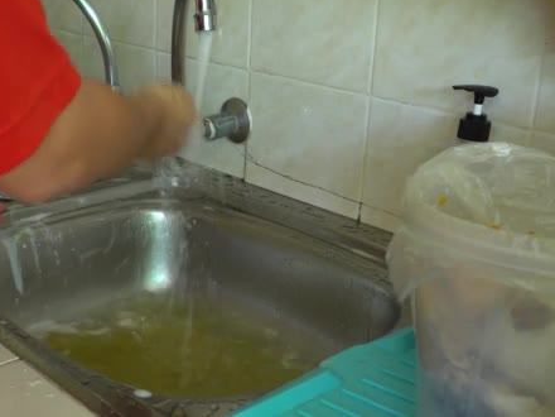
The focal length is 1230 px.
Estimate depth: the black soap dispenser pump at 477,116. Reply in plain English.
It's roughly 1.43 meters from the lens.
